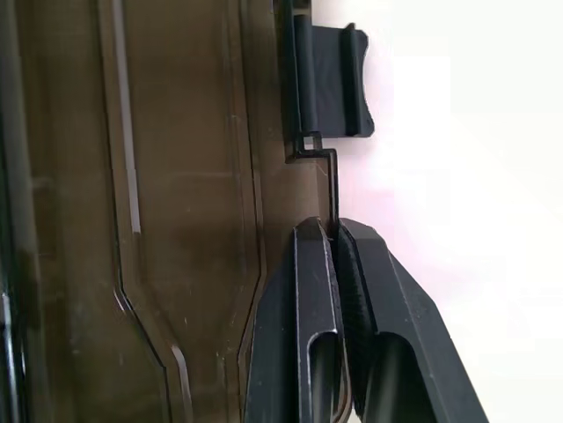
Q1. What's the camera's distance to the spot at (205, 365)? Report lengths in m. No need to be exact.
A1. ~0.10 m

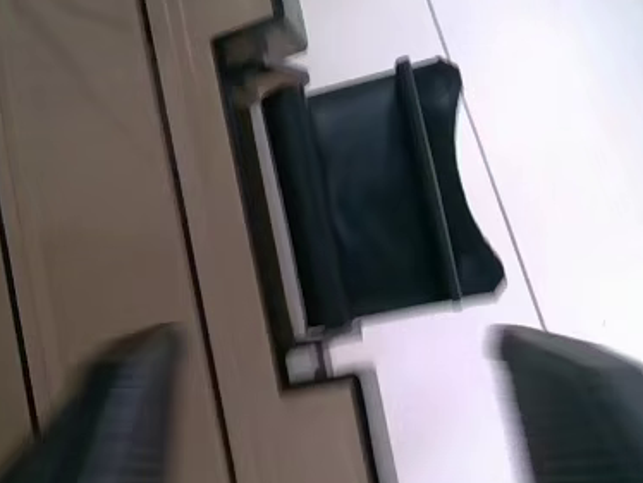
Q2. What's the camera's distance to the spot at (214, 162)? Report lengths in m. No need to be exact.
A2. ~0.11 m

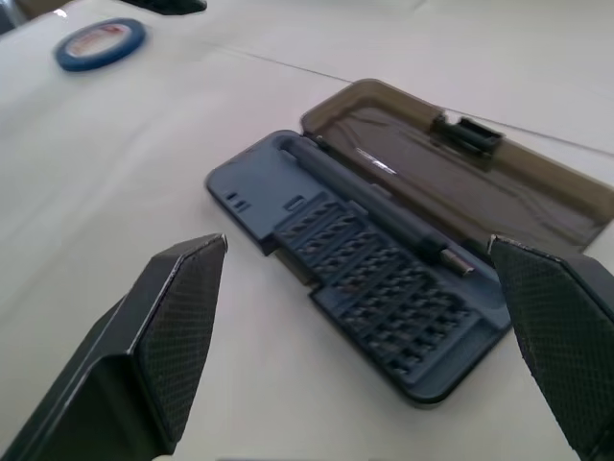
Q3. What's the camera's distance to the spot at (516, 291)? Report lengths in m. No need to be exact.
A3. ~0.09 m

